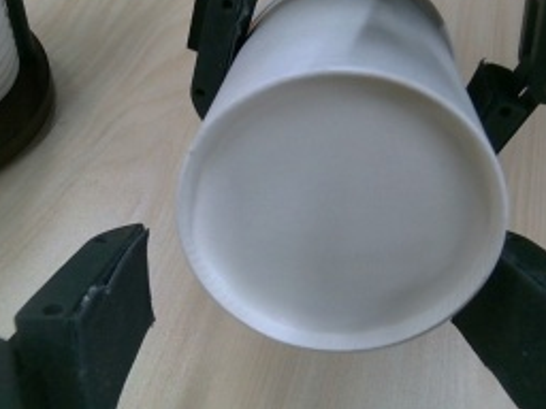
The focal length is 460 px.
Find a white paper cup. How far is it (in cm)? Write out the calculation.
Position in the image: (342, 197)
Edge pixels: (180, 228), (473, 111)
Span in pixels = sqrt((473 - 180)^2 + (228 - 111)^2) = 315 px
Real span ≈ 4.6 cm
Depth = focal length * real span / span in pixels = 460 * 4.6 / 315 = 6.7 cm
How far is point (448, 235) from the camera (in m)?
0.072
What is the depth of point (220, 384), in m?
0.164
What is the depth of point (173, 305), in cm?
17.5
